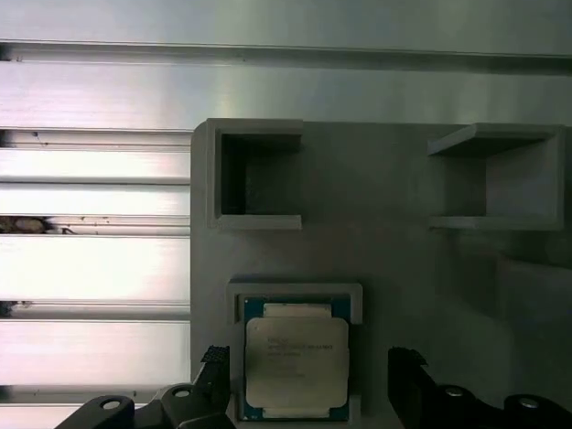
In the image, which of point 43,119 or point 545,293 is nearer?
point 545,293

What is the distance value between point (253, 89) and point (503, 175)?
116 mm

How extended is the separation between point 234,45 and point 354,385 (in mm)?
166

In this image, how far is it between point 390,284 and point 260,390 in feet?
0.24

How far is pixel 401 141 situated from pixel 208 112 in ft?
0.29

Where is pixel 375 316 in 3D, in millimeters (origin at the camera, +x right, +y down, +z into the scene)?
(41, 46, 164)

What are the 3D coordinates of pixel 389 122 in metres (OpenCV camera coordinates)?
(0.048, -0.043, 0.169)

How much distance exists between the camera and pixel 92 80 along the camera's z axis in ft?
0.55

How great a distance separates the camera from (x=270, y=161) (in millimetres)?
163

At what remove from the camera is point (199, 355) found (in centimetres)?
16.2

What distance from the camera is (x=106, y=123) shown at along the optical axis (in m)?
0.17

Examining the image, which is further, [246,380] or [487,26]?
[487,26]

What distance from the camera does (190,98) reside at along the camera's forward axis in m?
0.17

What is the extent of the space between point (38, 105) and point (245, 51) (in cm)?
9.9

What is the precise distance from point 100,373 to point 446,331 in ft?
0.54

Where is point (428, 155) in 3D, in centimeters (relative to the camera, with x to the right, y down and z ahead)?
(6.5, -2.7, 16.3)

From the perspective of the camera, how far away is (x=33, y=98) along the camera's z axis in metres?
0.17

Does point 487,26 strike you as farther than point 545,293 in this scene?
Yes

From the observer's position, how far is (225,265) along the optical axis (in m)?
0.16

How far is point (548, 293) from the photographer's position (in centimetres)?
13.7

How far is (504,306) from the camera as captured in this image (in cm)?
16.3
